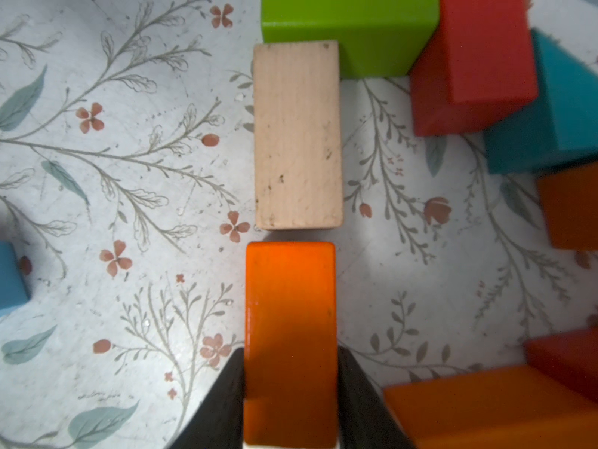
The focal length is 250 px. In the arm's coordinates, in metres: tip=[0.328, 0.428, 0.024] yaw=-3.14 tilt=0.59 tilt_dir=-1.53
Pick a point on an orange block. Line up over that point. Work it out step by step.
Orange block: at (291, 323)
Where the gripper would land: (295, 363)
Error right in the image ≈ -0.001 m
Error up in the image ≈ 0.018 m
Image right, in the arm's axes = (cos(yaw), sin(yaw)) = (cos(-3.14), sin(-3.14)) = (-1.000, -0.002)
Image up, in the arm's axes = (-sin(yaw), cos(yaw)) = (0.002, -1.000)
Move = error right × image right + error up × image up = -0.001 × (-1.000, -0.002) + 0.018 × (0.002, -1.000) = (0.001, -0.018) m
Goal = tip + move = (0.328, 0.428) + (0.001, -0.018) = (0.329, 0.410) m
Distance to move = √(0.001² + (-0.018)²) = 0.018 m
Lined up already (within 0.02 m)? 0.018 < 0.02, so yes
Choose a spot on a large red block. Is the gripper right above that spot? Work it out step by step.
Large red block: at (473, 75)
Where the gripper would land: (295, 363)
Error right in the image ≈ 0.059 m
Error up in the image ≈ 0.094 m
Image right, in the arm's axes = (cos(yaw), sin(yaw)) = (cos(-3.14), sin(-3.14)) = (-1.000, -0.002)
Image up, in the arm's axes = (-sin(yaw), cos(yaw)) = (0.002, -1.000)
Move = error right × image right + error up × image up = 0.059 × (-1.000, -0.002) + 0.094 × (0.002, -1.000) = (-0.059, -0.094) m
Goal = tip + move = (0.328, 0.428) + (-0.059, -0.094) = (0.269, 0.334) m
Distance to move = √((-0.059)² + (-0.094)²) = 0.111 m
Lined up (within 0.02 m)? 0.111 ≥ 0.02, so no
